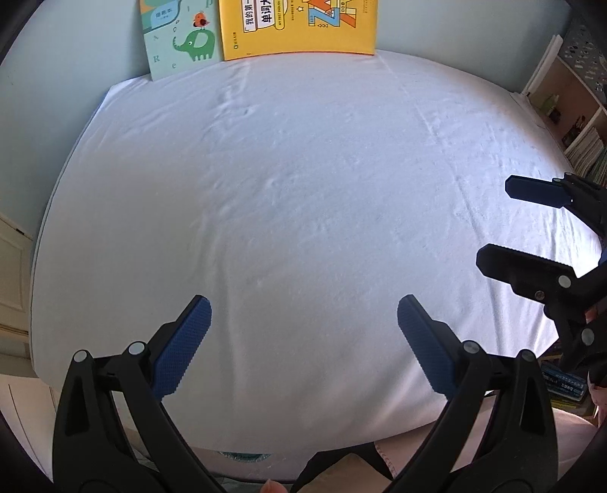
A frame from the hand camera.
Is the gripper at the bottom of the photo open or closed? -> The gripper is open.
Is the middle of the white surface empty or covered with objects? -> The middle of the white surface is empty.
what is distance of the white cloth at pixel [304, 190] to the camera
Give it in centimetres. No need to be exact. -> 24 cm
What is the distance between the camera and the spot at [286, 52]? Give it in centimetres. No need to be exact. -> 37 cm
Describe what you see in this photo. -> A table or similar surface covered with a white cloth fills most of the view, with a yellow book and a light green one at its far edge against a pale wall. Black gripper fingers with blue pads reach in from the bottom, and another black gripper comes in from the right. Part of a shelf holding various items shows at the upper right.
